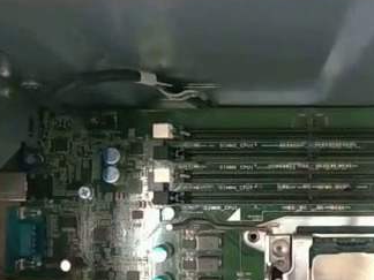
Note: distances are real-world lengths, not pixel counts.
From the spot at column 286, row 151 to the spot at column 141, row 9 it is 11.9 centimetres.
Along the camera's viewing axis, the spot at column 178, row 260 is 22.0 centimetres out.
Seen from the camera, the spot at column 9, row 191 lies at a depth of 21.1 centimetres.
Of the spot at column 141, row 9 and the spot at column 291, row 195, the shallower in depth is the spot at column 141, row 9.
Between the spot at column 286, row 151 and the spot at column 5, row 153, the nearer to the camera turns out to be the spot at column 5, row 153.
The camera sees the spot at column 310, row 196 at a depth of 21.2 centimetres.
